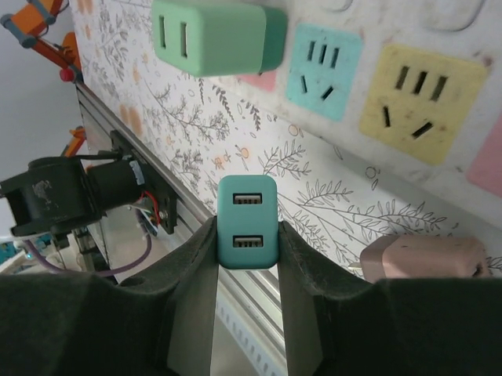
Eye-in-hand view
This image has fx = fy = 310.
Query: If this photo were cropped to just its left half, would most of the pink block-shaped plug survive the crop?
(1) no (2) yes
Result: (1)
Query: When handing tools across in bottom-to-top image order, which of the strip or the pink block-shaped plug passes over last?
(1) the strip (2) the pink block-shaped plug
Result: (1)
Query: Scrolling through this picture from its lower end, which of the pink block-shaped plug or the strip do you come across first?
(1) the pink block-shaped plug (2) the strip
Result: (1)
